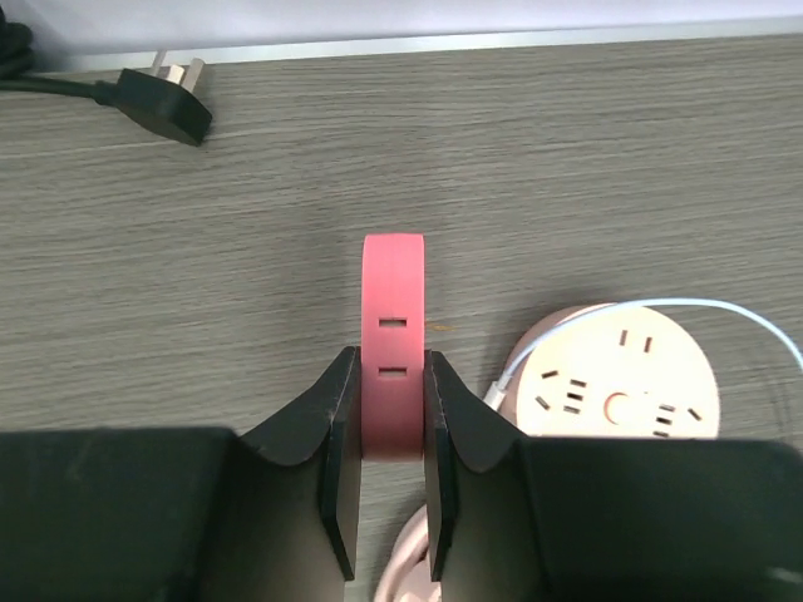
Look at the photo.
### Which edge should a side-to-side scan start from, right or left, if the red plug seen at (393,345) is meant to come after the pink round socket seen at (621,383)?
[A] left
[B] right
[B]

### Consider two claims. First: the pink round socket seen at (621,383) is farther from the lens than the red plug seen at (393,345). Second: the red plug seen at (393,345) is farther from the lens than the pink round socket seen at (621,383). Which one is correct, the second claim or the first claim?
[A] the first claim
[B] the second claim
[A]

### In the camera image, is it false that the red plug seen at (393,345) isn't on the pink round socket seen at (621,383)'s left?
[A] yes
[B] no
[A]

